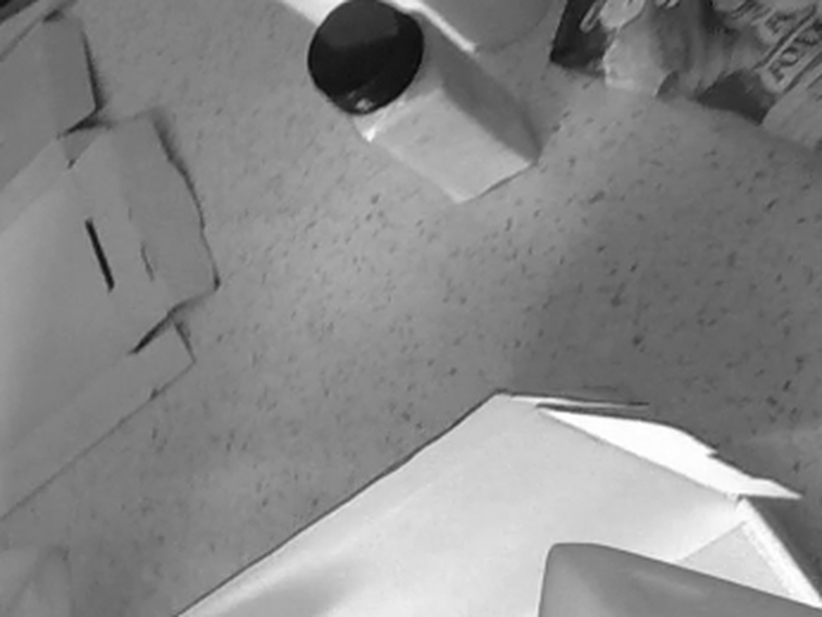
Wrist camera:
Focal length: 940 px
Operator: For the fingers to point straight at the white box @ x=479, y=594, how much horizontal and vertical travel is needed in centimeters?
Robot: Right: 5.5 centimeters / down: 14.6 centimeters.
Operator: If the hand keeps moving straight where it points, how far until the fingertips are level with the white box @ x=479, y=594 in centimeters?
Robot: Roughly 13.7 centimeters.
